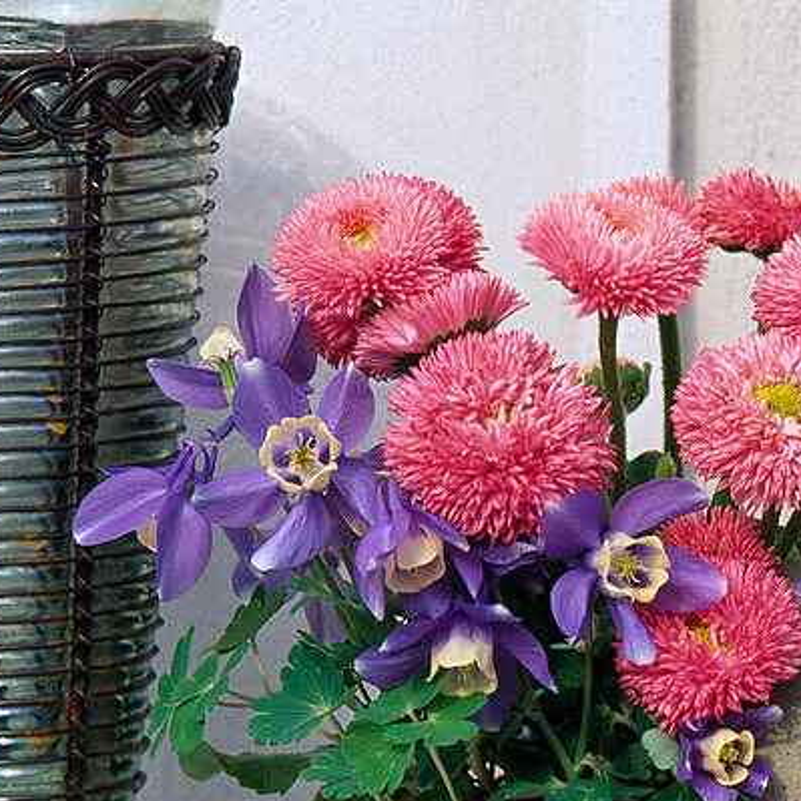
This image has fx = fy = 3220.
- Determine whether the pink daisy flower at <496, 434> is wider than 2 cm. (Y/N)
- Y
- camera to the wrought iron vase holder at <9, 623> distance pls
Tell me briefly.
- Estimated at 77.4 cm.
